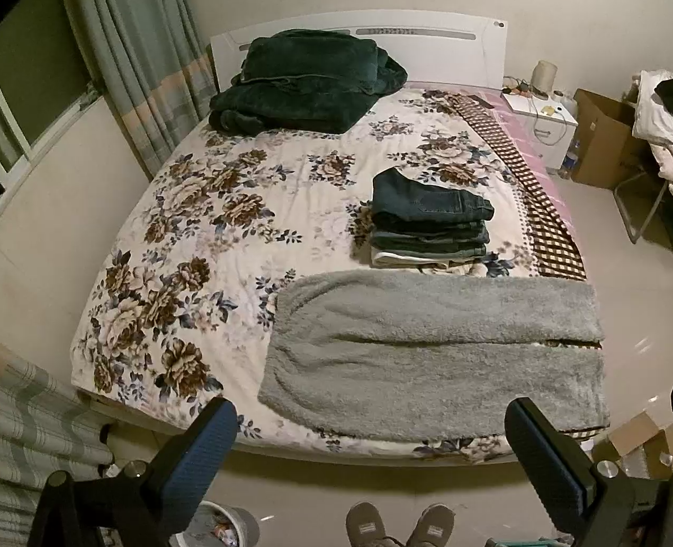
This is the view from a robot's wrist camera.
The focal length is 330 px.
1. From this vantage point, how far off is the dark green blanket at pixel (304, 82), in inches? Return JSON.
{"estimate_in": 52.8}
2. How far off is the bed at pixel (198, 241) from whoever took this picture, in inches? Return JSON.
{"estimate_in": 41.2}
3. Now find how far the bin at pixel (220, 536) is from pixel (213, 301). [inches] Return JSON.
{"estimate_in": 30.2}
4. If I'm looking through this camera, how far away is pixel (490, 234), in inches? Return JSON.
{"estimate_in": 35.9}
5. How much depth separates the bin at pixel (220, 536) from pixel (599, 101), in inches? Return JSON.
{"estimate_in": 28.9}
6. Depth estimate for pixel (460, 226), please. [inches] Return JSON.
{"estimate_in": 30.7}
